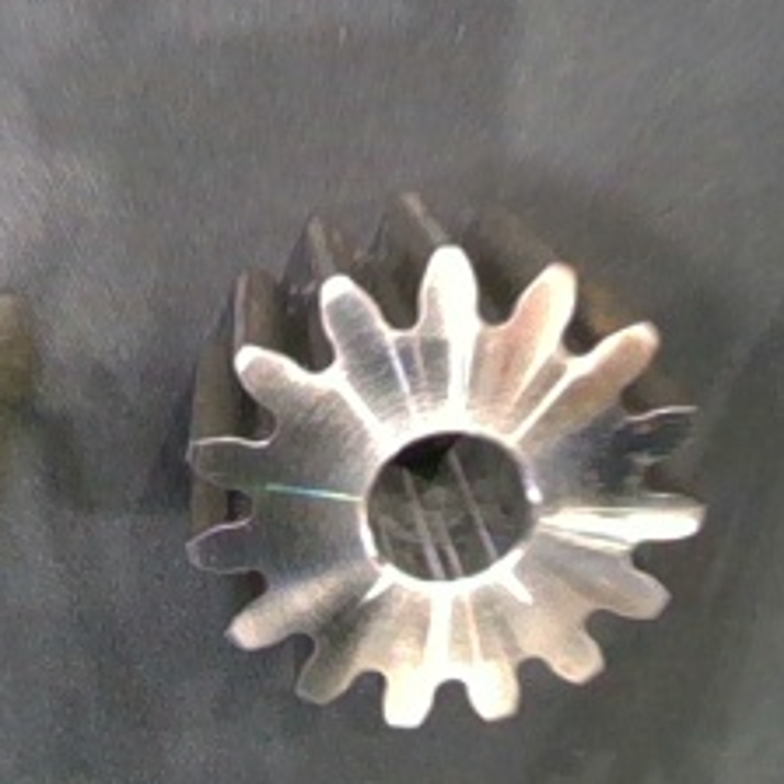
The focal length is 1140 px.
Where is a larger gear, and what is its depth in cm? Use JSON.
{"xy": [425, 603], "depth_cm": 10.7}
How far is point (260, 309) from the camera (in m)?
0.109
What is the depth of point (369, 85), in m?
0.124
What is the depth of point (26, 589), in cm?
14.2
